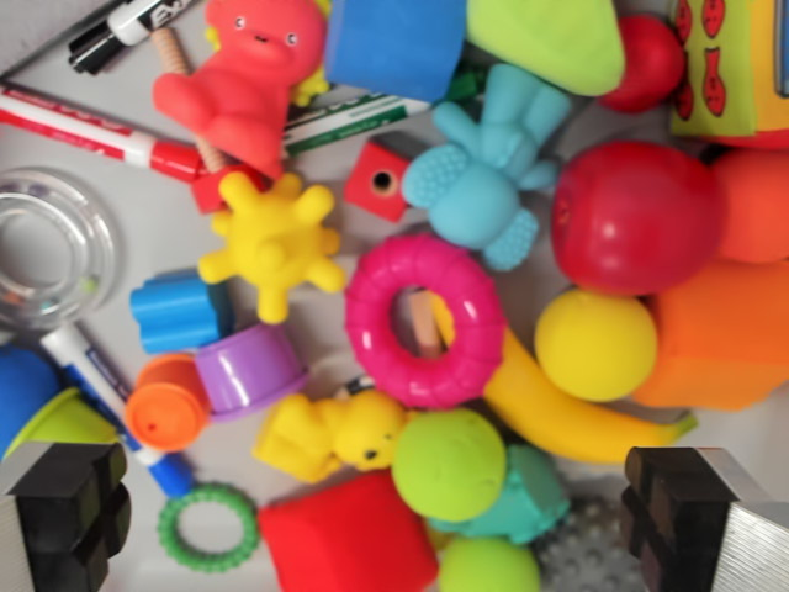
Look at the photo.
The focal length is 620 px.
Could you tell me the width of the yellow ball? Answer in cm. A rough figure will do.
6cm
Between the yellow banana seen at (580, 431) and the red apple seen at (639, 209), how far is it? Answer in cm. A rough figure will do.
13cm
The yellow ball is how far from the camera? Answer in cm. A rough figure will do.
31cm
Please tell me the depth of the yellow spiky toy seen at (277, 247) as seen from the camera. Answer in cm. A rough figure will do.
29cm
Could you tell me how far apart the yellow ball seen at (596, 339) and the yellow spiky toy seen at (277, 247) really are? Answer in cm. A rough figure will do.
16cm
